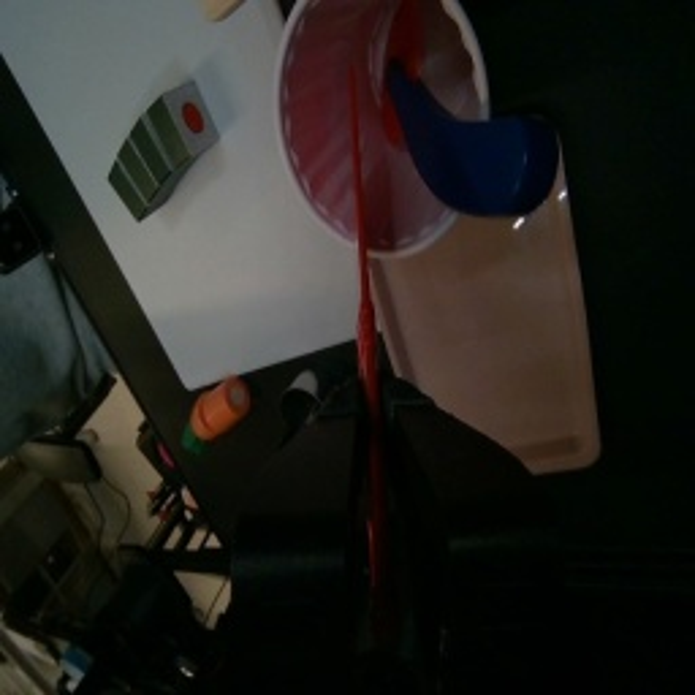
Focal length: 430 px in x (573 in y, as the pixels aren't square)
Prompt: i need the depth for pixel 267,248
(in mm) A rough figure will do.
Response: 378

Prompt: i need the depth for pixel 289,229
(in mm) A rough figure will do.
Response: 362

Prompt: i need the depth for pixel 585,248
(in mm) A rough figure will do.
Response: 286

